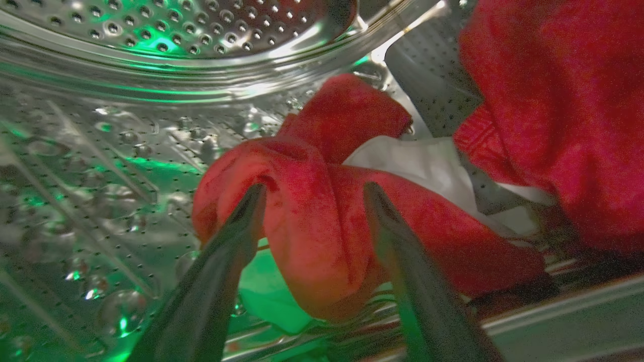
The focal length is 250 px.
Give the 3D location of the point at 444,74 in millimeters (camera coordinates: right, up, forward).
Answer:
(113, 91, 224)

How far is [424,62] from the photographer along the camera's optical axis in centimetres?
24.1

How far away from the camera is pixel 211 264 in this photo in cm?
6.8

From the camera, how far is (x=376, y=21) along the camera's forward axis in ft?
0.88

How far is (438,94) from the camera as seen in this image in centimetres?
22.3

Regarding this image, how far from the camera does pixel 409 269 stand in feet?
0.21

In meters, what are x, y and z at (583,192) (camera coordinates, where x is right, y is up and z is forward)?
(0.131, -0.009, 0.118)

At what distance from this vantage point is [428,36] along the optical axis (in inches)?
9.55

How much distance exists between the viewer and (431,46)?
239 millimetres

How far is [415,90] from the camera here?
0.24 meters

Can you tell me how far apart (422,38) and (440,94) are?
0.230 feet

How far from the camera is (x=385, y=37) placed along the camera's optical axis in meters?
0.27

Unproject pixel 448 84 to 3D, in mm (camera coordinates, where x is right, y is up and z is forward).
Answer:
(114, 80, 219)
